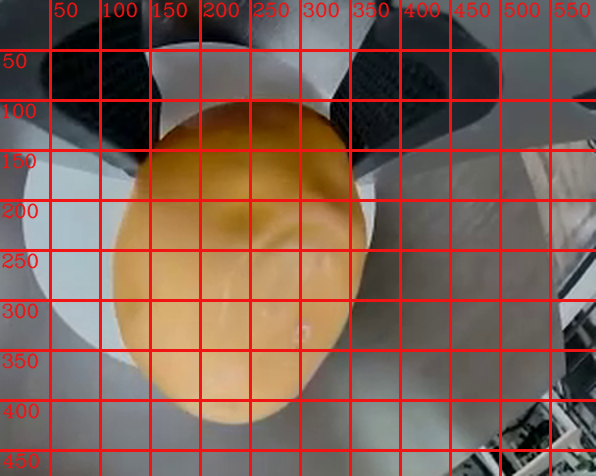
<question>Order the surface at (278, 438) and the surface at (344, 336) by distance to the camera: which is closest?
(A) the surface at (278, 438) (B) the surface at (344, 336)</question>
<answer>(B) the surface at (344, 336)</answer>
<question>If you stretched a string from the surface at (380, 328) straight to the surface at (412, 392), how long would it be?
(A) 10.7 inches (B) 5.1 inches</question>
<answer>(B) 5.1 inches</answer>
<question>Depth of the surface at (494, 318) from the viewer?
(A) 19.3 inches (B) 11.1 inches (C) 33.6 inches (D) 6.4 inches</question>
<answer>(B) 11.1 inches</answer>
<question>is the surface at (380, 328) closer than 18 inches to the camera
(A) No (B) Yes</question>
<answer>(B) Yes</answer>
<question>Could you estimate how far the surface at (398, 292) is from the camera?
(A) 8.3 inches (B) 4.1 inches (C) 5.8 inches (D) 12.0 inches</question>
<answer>(A) 8.3 inches</answer>
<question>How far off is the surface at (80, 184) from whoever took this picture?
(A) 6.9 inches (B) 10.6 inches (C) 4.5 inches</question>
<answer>(C) 4.5 inches</answer>
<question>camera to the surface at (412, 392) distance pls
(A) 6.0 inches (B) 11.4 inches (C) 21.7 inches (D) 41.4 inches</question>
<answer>(B) 11.4 inches</answer>
